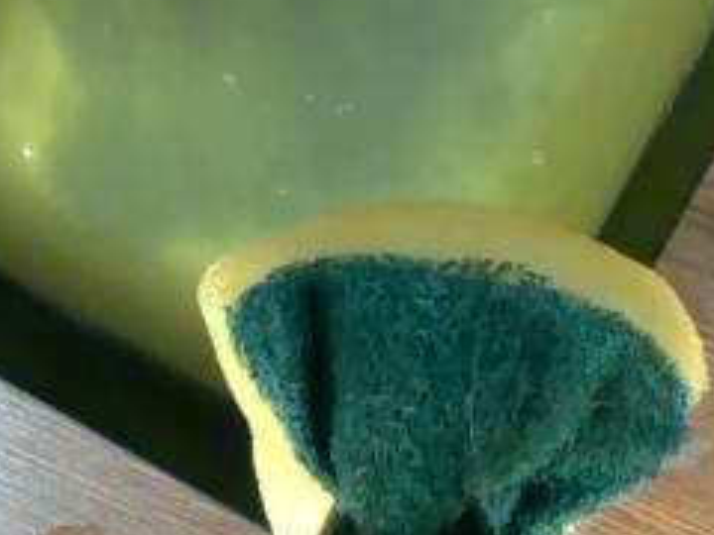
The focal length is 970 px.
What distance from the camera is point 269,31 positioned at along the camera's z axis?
24.1cm

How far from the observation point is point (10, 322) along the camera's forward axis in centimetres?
25.0

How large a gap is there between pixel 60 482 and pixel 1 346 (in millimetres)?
52

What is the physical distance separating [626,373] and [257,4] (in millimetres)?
169

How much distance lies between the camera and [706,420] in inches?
9.51

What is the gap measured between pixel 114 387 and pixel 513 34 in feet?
0.431

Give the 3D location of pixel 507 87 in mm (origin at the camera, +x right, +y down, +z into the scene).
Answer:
(37, -44, 234)

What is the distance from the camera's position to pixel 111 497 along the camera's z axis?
26.9cm

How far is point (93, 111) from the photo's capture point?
0.250 metres

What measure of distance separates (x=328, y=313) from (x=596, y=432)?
1.20 inches

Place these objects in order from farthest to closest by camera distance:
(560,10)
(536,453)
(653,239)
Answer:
(560,10) → (653,239) → (536,453)

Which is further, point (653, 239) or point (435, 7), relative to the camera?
point (435, 7)

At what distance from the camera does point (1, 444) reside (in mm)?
271

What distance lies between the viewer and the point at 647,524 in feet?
0.813

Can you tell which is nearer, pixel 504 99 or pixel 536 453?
pixel 536 453

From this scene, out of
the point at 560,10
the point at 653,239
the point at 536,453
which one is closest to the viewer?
the point at 536,453

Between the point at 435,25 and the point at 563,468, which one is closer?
the point at 563,468

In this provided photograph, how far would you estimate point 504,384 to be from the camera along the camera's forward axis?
0.090m

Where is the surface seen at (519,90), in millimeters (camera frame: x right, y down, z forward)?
(40, -44, 234)

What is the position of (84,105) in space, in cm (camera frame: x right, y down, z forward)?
(-6.9, -4.2, 25.0)

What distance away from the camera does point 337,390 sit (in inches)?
3.59

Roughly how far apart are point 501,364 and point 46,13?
0.197 m

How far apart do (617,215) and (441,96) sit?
0.171ft
